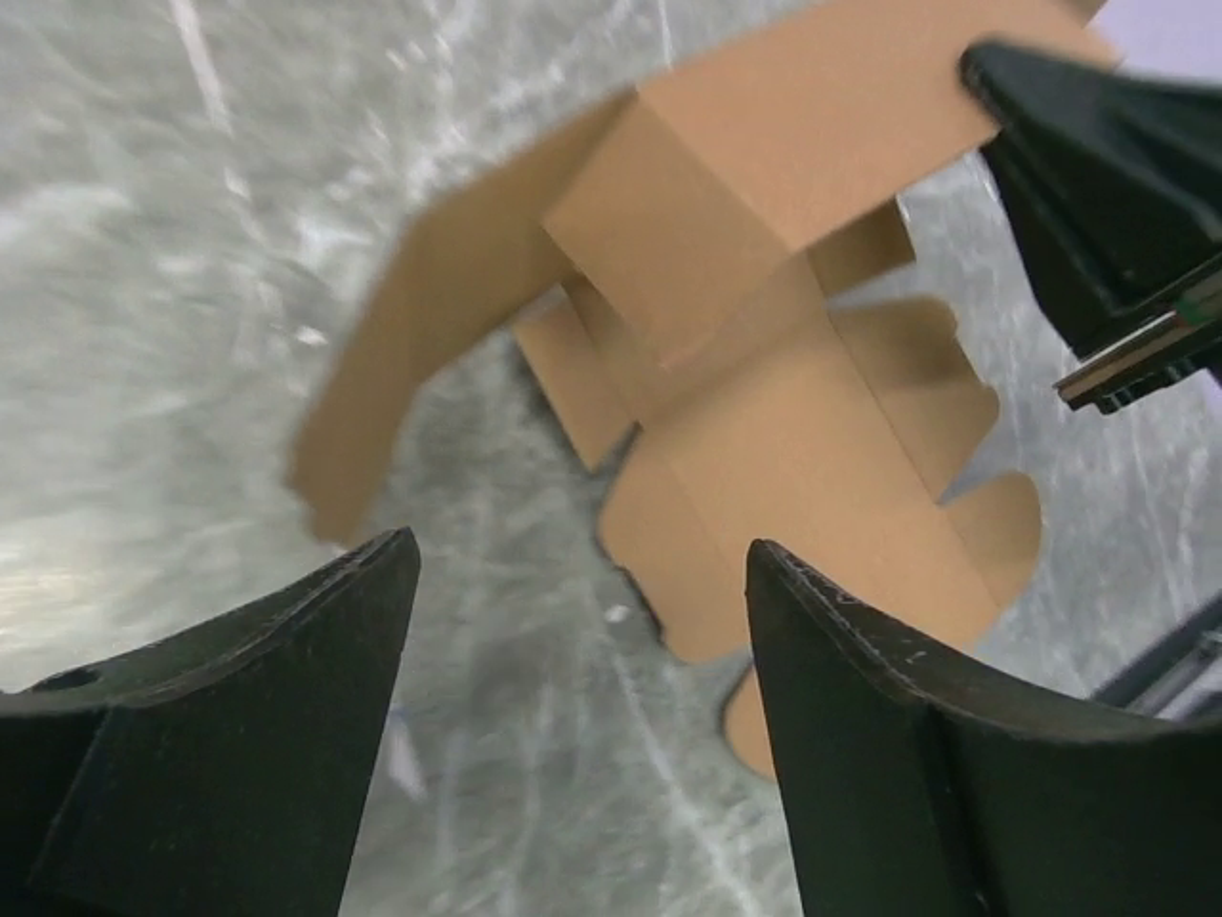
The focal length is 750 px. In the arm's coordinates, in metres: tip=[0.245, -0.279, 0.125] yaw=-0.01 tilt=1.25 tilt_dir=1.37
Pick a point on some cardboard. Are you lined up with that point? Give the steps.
Cardboard: pixel (697, 214)
Spot straight below the gripper: (421, 610)
Error right in the image ≈ 0.018 m
Error up in the image ≈ 0.075 m
Image right, in the arm's axes = (cos(yaw), sin(yaw)) = (cos(-0.01), sin(-0.01)) = (1.000, -0.010)
Image up, in the arm's axes = (-sin(yaw), cos(yaw)) = (0.010, 1.000)
Move = error right · image right + error up · image up = 0.018 · (1.000, -0.010) + 0.075 · (0.010, 1.000) = (0.019, 0.075) m
Target = tip + move = (0.245, -0.279) + (0.019, 0.075) = (0.264, -0.204) m
Length of the move = √(0.019² + 0.075²) = 0.077 m
Lined up (within 0.02 m)? 0.077 ≥ 0.02, so no
